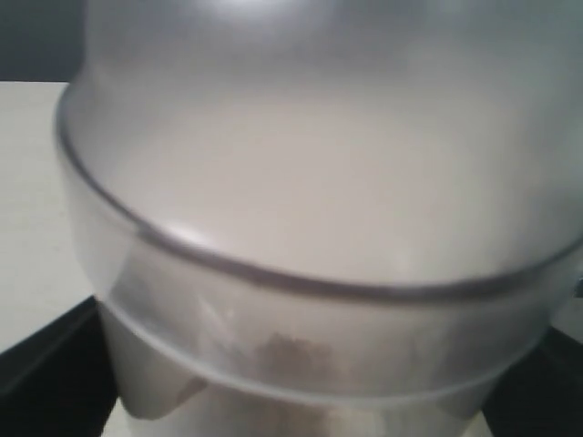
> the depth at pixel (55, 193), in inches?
11.5
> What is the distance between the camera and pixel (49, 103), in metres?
0.391
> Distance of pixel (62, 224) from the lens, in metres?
0.270
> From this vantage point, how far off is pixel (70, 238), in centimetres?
26.1
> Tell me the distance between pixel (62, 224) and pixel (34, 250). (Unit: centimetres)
2.5
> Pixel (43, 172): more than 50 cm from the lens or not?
no
